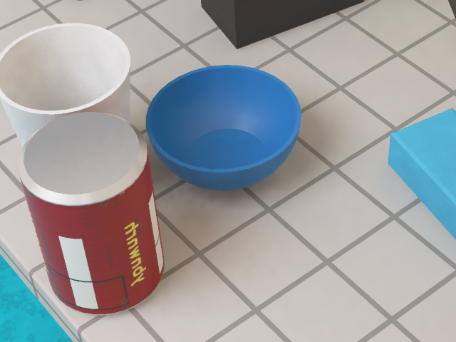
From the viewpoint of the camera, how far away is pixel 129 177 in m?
0.589

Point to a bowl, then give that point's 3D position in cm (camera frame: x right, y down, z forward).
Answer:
[224,126], at (-0.3, -3.2, 76.1)

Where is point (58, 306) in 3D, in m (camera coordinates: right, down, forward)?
(-0.106, 0.085, 0.667)

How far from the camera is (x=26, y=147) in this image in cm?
60.7

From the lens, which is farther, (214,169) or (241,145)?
(241,145)

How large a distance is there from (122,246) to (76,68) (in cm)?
15.5

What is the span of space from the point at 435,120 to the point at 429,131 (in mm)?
11

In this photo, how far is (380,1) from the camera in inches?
33.89

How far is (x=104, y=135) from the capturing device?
610 millimetres

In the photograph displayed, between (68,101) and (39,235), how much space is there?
136 mm

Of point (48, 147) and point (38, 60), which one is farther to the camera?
point (38, 60)

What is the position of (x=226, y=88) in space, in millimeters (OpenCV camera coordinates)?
(-1, -59, 757)

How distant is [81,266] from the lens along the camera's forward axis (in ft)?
2.030

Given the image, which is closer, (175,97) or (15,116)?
(15,116)

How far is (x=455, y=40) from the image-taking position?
0.822 m

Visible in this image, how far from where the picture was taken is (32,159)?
1.968 feet

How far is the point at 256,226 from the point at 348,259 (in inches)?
2.60

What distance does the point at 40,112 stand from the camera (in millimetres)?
635
